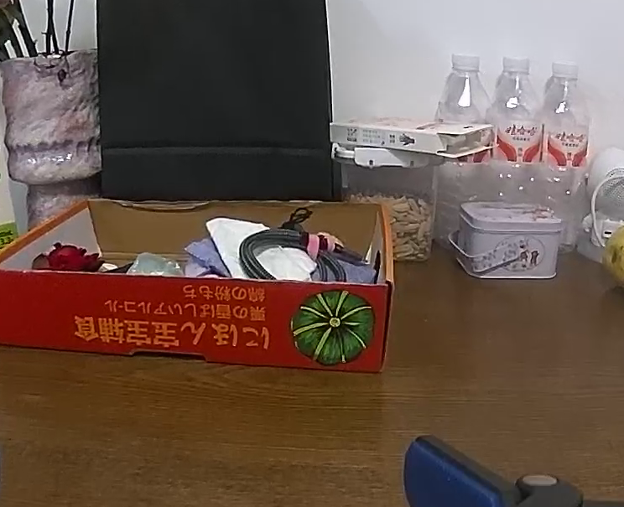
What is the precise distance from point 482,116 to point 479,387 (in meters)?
0.381

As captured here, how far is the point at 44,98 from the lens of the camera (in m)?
0.626

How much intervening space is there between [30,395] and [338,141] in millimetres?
411

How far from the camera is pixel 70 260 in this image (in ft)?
1.759

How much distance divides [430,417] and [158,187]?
0.406m

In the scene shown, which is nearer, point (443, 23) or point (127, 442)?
point (127, 442)

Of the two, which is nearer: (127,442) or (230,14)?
(127,442)

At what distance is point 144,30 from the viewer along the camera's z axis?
620mm

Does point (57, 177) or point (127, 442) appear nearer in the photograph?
point (127, 442)

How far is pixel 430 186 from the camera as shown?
661 mm

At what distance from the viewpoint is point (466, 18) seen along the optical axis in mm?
694

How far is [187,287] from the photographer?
1.439 feet

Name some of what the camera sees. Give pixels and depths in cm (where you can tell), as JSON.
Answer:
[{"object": "shallow red cardboard box", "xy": [184, 330], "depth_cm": 45.3}, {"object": "coiled black cable", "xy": [274, 252]}, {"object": "tin", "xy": [509, 240], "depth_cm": 63.1}, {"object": "brown wooden table", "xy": [203, 410], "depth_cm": 40.3}]

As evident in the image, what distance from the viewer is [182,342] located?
457 mm

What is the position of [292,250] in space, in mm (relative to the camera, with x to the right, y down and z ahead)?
(-16, -3, 515)

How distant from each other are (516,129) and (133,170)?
1.432ft

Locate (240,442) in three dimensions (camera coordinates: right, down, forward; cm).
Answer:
(-4.2, 11.6, 37.0)

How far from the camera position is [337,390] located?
431mm
